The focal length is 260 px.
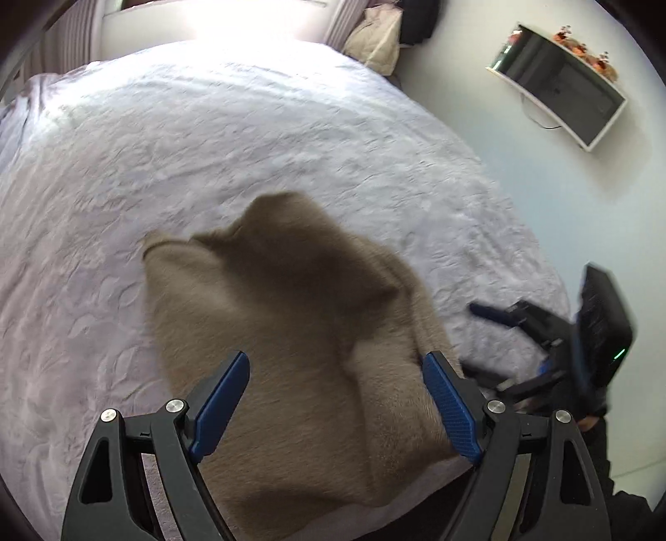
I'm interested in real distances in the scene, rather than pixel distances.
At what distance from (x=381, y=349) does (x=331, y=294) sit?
0.224ft

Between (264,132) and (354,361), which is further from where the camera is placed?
(264,132)

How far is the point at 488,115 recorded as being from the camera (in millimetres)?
1020

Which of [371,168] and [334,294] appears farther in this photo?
[371,168]

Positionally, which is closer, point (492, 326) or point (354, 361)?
point (354, 361)

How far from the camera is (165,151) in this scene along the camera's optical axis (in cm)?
30.4

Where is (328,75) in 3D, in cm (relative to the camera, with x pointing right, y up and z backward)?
(-1.8, 66.8, -63.0)

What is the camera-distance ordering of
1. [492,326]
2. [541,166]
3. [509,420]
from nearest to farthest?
[509,420] → [492,326] → [541,166]

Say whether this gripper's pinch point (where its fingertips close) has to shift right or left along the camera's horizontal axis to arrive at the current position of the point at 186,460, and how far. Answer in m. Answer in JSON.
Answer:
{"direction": "left", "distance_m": 0.040}

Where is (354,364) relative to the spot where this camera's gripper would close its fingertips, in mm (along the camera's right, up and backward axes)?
(18, -34, -87)

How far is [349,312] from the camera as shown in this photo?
0.242 m

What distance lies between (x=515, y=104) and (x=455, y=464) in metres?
1.553

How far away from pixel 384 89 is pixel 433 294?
0.796 m

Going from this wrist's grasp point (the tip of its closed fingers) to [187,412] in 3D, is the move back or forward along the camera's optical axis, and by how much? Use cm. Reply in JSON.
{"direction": "back", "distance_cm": 6.0}

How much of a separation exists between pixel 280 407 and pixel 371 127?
0.544 m

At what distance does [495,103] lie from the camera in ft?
3.126

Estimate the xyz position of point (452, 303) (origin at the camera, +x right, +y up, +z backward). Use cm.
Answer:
(15.5, -2.4, -31.3)

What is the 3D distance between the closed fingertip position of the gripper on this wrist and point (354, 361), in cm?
9.7

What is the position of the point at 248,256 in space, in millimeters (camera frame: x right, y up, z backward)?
(-81, 26, -237)

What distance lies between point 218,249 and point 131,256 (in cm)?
10.9

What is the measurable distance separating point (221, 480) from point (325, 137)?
0.505 metres

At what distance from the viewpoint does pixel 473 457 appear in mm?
59

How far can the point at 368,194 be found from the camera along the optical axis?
14.62 inches

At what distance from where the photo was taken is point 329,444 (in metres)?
0.186

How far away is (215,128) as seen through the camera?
0.357m

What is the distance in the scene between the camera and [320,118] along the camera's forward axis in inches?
17.62

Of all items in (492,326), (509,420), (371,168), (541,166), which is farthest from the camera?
(541,166)
